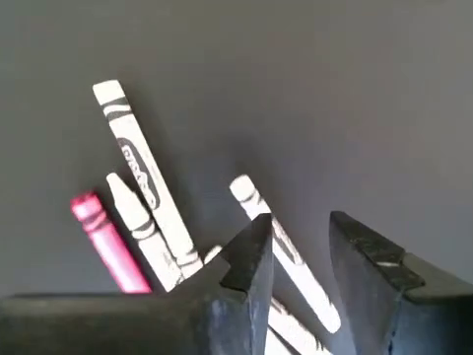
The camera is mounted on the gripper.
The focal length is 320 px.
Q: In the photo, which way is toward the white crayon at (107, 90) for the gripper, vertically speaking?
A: Up
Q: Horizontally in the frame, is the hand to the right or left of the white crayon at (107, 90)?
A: Right
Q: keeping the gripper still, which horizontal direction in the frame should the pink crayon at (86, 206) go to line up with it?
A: Right
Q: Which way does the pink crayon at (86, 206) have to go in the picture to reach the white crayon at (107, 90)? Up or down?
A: Up
